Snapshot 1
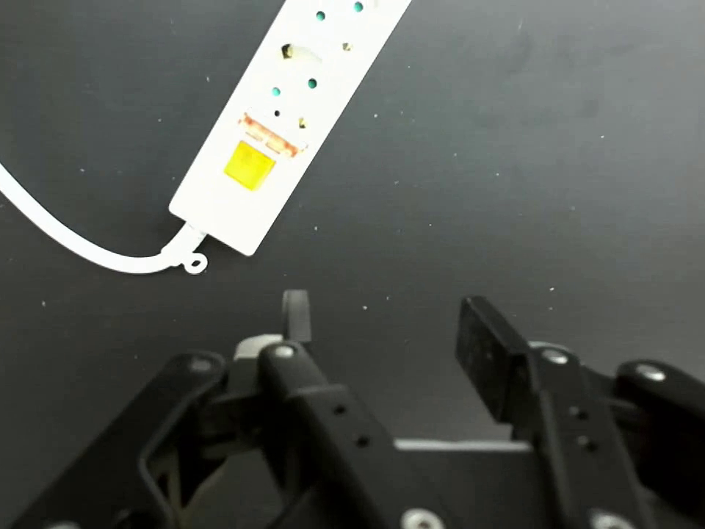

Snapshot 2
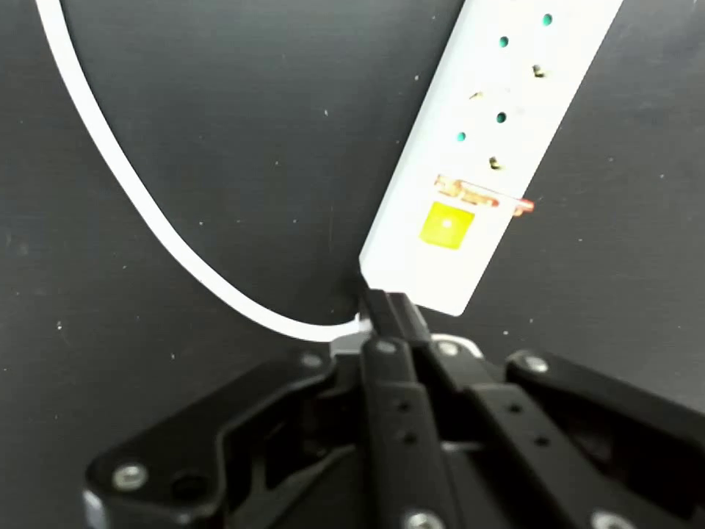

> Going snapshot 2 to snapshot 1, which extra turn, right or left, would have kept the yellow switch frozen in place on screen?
Left.
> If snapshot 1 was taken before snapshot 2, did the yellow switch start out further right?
No.
